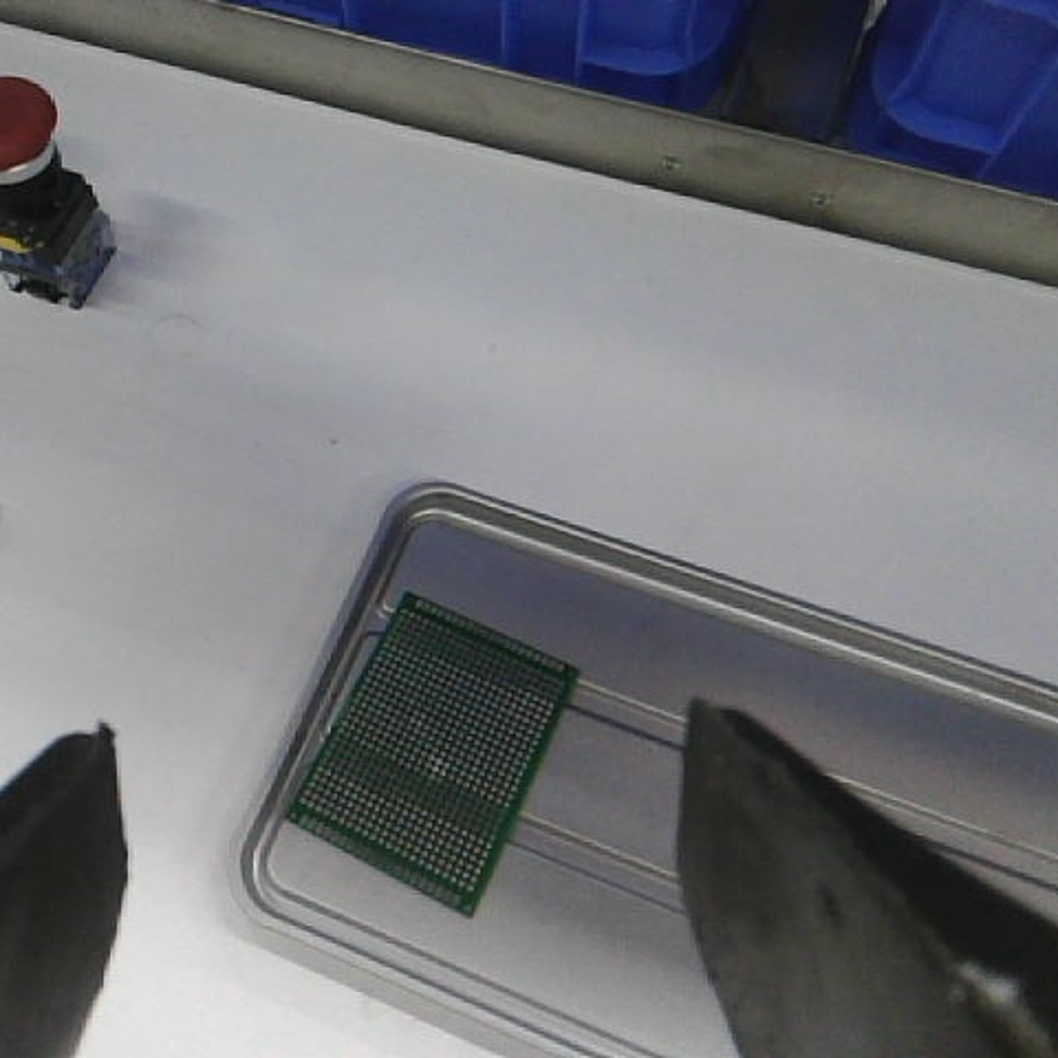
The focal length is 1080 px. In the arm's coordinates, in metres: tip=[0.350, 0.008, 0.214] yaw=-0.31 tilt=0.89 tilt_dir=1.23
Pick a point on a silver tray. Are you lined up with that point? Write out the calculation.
Silver tray: pixel (574, 959)
Spot straight below the gripper: (383, 1012)
Gap right in the image: about 0.052 m
Gap up in the image: about 0.012 m
Image right, in the arm's axes = (cos(yaw), sin(yaw)) = (cos(-0.31), sin(-0.31)) = (0.952, -0.305)
Image up, in the arm's axes = (-sin(yaw), cos(yaw)) = (0.305, 0.952)
Move = gap right * image right + gap up * image up = 0.052 * (0.952, -0.305) + 0.012 * (0.305, 0.952) = (0.053, -0.004) m
Goal = tip + move = (0.350, 0.008) + (0.053, -0.004) = (0.403, 0.004) m
Length of the move = sqrt(0.053^2 + (-0.004)^2) = 0.053 m
Lined up (within 0.02 m)? 0.053 >= 0.02, so no
